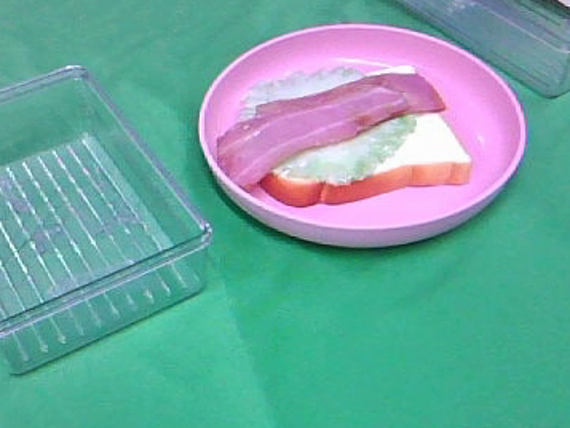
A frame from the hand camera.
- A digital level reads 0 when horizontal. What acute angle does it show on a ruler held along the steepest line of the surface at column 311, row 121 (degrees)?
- roughly 4 degrees
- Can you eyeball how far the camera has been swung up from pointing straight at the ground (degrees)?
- roughly 46 degrees
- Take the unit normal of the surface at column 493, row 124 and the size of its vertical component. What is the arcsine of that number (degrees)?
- roughly 50 degrees
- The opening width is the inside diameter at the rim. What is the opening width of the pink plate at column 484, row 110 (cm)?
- roughly 19.1 cm
